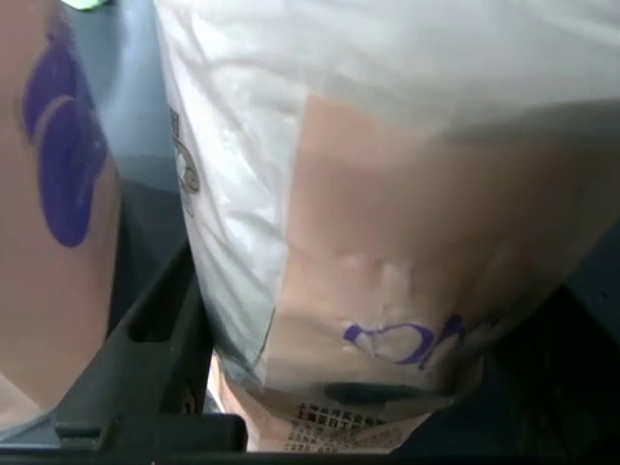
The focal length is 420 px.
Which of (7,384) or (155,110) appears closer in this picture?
(7,384)

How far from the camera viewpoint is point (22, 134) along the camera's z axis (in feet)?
0.403

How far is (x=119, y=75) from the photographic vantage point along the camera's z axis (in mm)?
333

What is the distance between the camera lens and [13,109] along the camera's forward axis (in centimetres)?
11.8

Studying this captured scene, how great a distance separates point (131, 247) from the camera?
8.98 inches

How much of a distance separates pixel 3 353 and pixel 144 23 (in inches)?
13.67

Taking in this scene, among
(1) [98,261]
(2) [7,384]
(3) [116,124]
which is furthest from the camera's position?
(3) [116,124]

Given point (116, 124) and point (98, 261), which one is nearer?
point (98, 261)

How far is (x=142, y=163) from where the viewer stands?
0.275m

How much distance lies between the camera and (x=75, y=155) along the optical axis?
0.512 feet

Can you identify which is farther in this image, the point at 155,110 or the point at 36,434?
the point at 155,110

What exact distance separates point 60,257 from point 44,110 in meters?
0.051

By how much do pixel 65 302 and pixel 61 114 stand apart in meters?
0.069

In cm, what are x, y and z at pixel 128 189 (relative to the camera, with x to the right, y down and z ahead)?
(-11.0, -2.6, 25.9)

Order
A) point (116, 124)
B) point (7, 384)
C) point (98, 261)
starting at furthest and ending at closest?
point (116, 124) → point (98, 261) → point (7, 384)

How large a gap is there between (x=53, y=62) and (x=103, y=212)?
7.4 cm

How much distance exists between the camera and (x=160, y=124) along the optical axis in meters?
0.305

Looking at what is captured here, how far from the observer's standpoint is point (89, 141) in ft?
0.554

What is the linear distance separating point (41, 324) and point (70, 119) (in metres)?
0.073

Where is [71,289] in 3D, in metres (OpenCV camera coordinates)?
(-0.092, 0.022, 0.163)

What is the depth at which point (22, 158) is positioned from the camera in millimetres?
124

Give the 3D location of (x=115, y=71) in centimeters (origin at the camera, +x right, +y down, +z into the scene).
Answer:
(-15.3, -12.7, 33.5)
